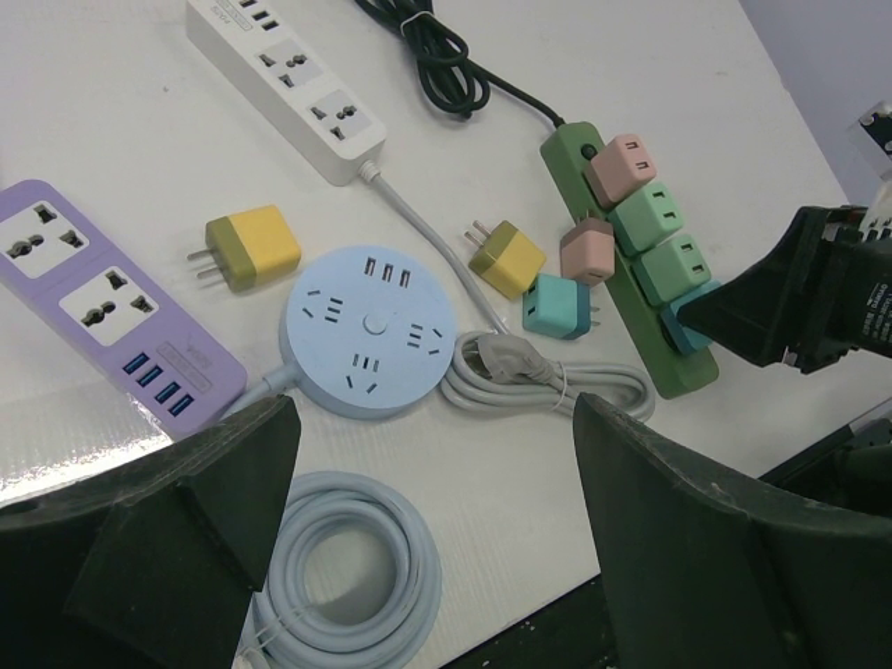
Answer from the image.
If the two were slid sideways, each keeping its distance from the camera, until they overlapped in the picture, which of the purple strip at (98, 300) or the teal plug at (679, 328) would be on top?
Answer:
the purple strip
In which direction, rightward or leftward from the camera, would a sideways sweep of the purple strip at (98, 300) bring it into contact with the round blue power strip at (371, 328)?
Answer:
rightward
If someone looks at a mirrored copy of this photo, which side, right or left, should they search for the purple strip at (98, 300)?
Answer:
right
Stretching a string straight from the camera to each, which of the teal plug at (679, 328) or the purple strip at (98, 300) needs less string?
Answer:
the purple strip
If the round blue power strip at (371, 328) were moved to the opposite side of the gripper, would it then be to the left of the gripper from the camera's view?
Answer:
no
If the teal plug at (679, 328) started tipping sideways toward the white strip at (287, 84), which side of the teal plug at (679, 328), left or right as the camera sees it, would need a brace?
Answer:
left
